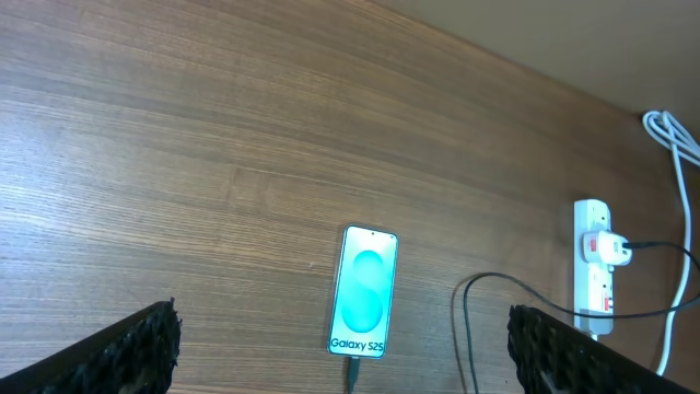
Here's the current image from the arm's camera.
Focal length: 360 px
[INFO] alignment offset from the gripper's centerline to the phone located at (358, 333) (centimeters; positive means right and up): 0.9, -24.5
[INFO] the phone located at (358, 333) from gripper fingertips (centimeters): 33.2
